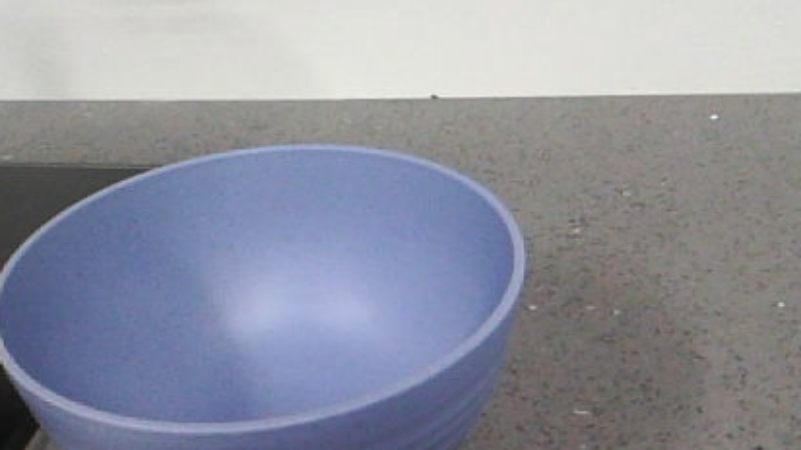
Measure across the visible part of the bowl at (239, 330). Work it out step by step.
Actual span ≈ 13.1 cm
Edge pixels: (31, 408), (524, 257)
Span in pixels = √((524 - 31)² + (408 - 257)²) = 516 px
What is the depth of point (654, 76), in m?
0.52
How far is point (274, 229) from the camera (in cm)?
33.1
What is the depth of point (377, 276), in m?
0.33
